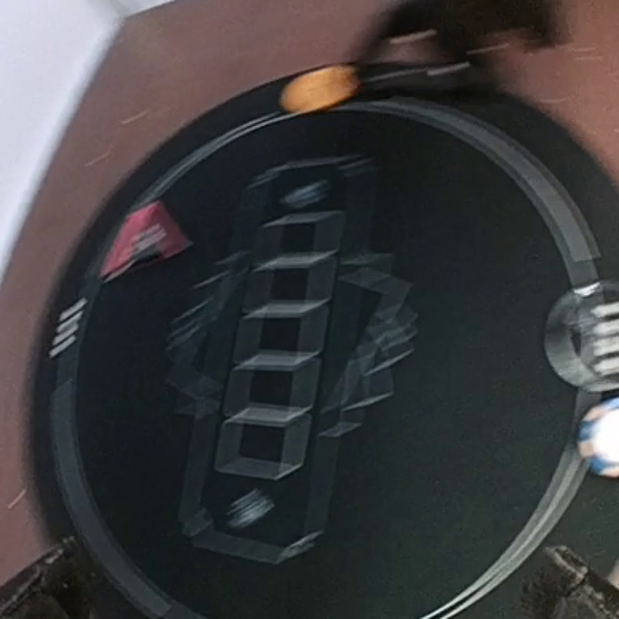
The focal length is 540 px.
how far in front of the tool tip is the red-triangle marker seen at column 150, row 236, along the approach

346 mm.

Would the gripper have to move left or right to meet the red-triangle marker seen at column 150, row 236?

Left.

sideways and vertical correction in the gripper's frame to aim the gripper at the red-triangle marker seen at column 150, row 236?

Left by 128 mm, down by 35 mm.

